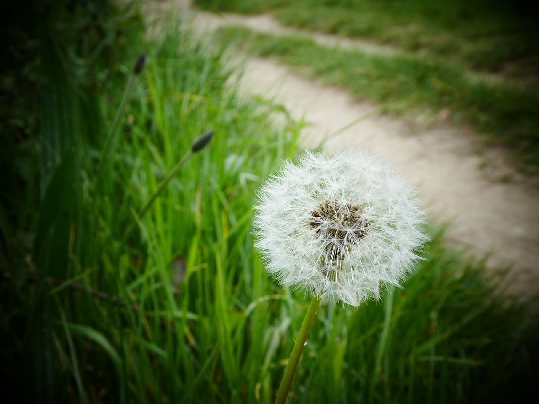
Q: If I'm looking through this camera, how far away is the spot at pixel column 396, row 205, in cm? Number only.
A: 12.4
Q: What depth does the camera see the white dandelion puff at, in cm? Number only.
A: 11.5
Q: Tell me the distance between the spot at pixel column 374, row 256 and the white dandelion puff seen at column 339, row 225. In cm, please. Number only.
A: 1.3
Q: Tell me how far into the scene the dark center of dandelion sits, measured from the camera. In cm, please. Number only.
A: 11.4
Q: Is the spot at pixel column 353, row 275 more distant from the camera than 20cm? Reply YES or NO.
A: NO
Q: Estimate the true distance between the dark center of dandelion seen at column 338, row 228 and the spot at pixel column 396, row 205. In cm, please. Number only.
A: 2.1
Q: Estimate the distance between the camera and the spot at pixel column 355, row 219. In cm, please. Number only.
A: 11.8
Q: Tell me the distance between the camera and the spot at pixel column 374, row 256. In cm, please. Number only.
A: 11.7
